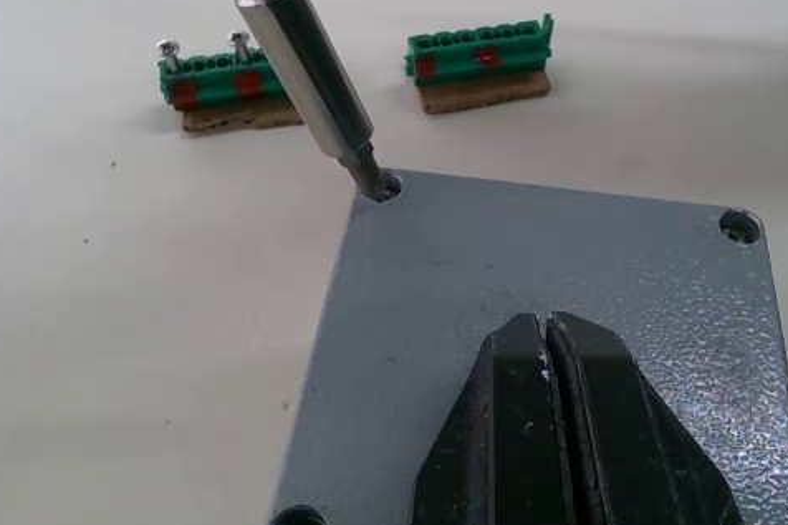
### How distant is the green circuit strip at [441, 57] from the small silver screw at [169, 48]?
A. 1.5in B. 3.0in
B

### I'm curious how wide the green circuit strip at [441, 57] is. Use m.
0.014m

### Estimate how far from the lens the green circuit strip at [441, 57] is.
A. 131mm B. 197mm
B

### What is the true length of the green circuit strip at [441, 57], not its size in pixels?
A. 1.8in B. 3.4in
A

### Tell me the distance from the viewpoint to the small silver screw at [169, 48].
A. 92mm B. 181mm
B

